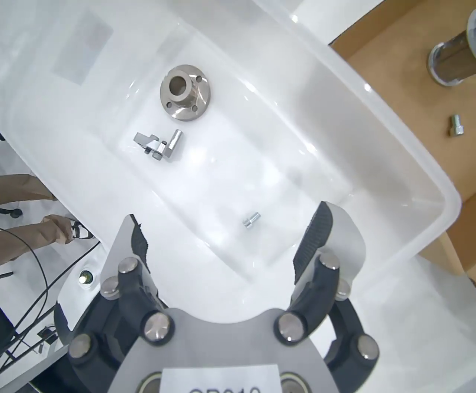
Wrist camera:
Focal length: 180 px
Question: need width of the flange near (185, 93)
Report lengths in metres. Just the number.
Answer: 0.058

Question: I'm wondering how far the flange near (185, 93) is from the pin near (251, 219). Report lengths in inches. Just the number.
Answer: 6.3

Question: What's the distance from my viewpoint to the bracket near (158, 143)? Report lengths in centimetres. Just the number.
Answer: 20.0

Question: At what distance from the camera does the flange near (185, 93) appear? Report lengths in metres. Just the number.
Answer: 0.187

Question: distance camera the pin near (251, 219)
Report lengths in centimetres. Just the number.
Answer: 21.8

